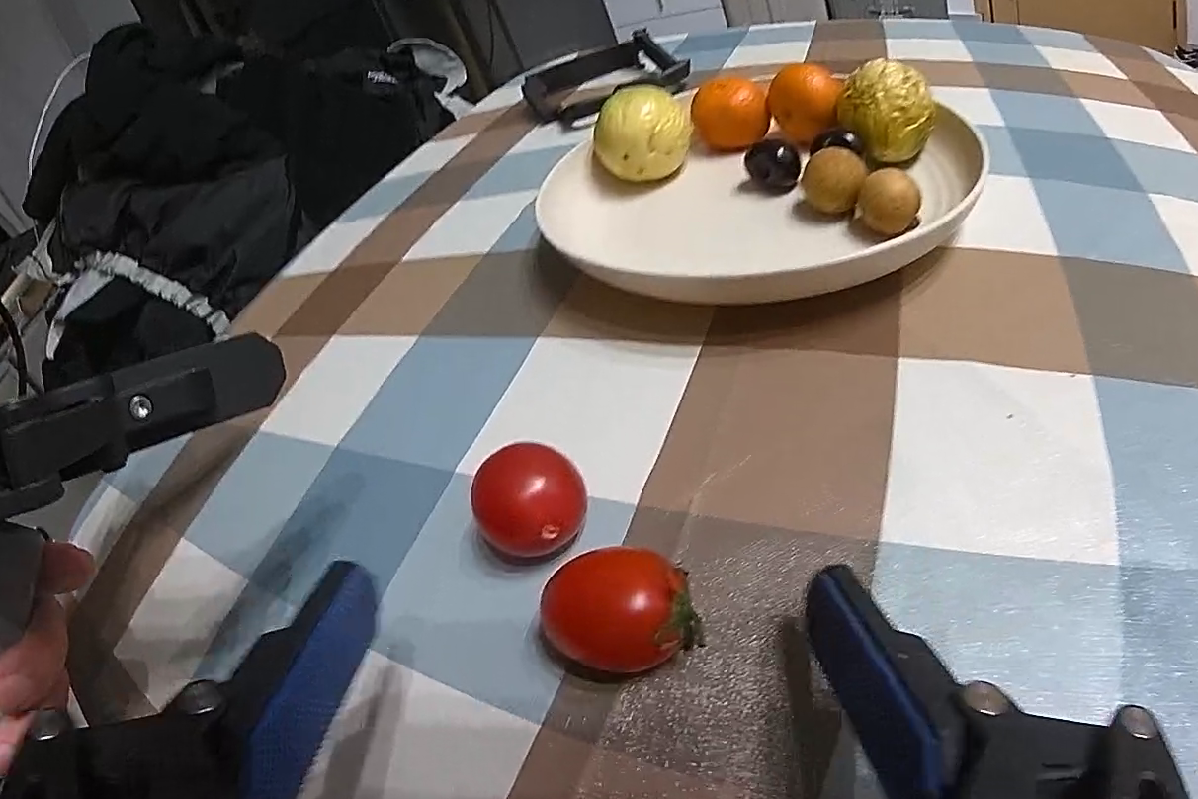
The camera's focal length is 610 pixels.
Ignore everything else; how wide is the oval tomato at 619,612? Approximately 1.3 inches
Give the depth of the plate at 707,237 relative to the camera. Approximately 9.3 inches
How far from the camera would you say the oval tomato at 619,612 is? Approximately 4.7 inches
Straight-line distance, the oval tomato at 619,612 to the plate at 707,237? Approximately 6.6 inches
